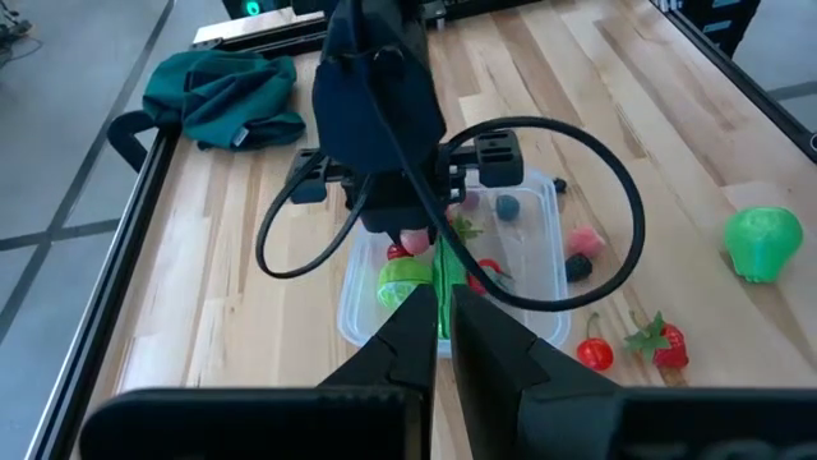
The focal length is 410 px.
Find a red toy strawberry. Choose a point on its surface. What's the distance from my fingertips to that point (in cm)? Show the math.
Where the fingertips would meet: pixel (450, 306), depth ≈ 11.0 cm
Red toy strawberry: pixel (656, 340), depth ≈ 31.7 cm
Forward = object depth − fingertip depth = 31.7 − 11.0 = 20.7 cm
Right of the fingertips ≈ 17.9 cm
Down from the fingertips ≈ 6.3 cm
Distance = √(forward² + right² + down²) = √(20.7² + 17.9² + 6.3²) = 28.1 cm
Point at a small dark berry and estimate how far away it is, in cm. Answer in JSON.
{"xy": [577, 263], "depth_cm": 36.9}
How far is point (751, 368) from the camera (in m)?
0.309
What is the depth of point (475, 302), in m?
0.093
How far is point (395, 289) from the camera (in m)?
0.374
